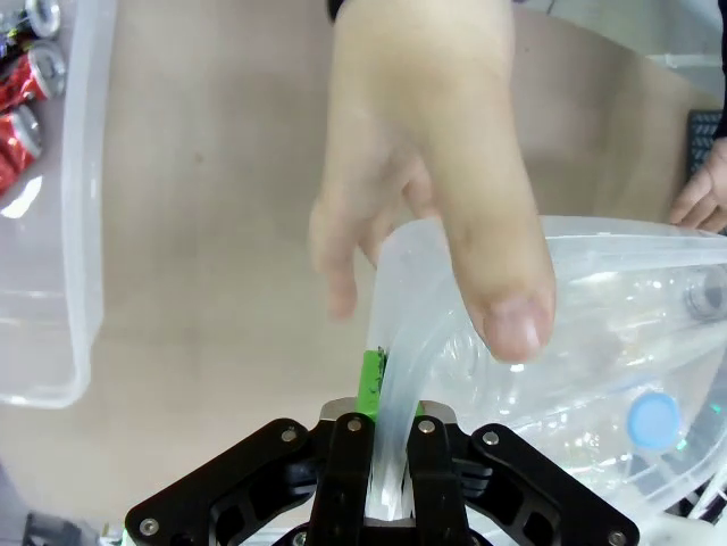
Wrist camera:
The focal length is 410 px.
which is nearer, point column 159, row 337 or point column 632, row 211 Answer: Point column 159, row 337
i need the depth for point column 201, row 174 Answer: 30.3 cm
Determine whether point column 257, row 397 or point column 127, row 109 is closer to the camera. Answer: Point column 127, row 109
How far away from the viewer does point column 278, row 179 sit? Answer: 31.8 cm
